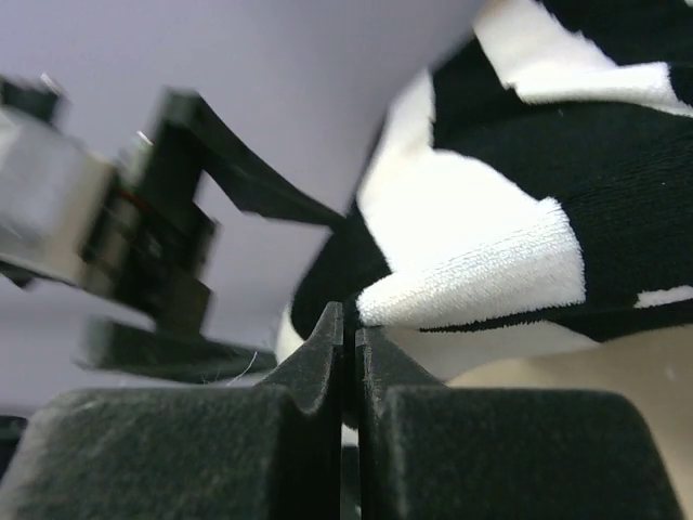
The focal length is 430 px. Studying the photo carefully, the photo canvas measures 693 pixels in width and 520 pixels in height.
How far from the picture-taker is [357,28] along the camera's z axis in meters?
0.62

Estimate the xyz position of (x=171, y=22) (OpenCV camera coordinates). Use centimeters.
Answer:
(-22.6, -30.2, 52.1)

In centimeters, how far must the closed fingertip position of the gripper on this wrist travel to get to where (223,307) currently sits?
61.8

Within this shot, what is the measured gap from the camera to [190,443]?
3.2 centimetres

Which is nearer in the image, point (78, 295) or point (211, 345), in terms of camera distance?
point (211, 345)

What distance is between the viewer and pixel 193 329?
0.25 metres

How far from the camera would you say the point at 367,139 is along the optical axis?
0.70 meters

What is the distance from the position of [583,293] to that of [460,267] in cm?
3.6

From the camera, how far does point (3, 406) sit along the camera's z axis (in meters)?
0.64

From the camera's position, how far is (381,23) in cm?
63.2

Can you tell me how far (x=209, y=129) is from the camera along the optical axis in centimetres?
22.2

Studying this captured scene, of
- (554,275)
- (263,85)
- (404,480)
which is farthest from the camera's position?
(263,85)

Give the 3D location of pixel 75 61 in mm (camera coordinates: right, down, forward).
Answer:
(-329, -241, 495)

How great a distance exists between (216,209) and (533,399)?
656mm

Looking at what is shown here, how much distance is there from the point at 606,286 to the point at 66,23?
1.989 feet

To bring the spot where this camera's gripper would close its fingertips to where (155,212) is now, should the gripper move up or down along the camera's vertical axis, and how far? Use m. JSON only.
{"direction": "up", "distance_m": 0.043}

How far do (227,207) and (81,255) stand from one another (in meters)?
0.48

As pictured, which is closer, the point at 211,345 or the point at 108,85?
the point at 211,345

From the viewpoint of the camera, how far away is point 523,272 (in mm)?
124

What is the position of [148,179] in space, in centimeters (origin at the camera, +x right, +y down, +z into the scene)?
(-9.9, -4.2, 20.4)

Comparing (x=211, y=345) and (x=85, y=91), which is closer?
(x=211, y=345)

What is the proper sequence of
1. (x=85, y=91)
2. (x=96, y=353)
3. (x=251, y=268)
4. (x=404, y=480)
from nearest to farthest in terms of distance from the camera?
(x=404, y=480), (x=96, y=353), (x=85, y=91), (x=251, y=268)

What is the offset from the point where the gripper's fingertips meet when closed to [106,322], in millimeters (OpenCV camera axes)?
(-103, 8, 28)

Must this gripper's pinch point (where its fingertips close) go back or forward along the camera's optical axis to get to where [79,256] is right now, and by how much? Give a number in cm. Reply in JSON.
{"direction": "forward", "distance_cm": 3.4}

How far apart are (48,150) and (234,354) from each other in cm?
12.6

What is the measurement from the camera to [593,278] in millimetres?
122

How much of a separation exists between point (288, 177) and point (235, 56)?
0.18m
